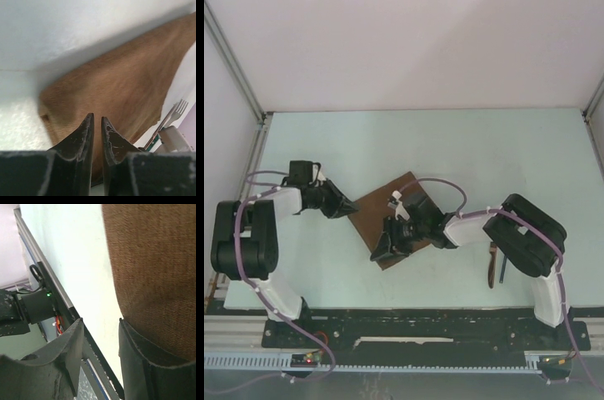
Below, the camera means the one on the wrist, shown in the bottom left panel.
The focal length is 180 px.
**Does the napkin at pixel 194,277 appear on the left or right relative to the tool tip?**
right

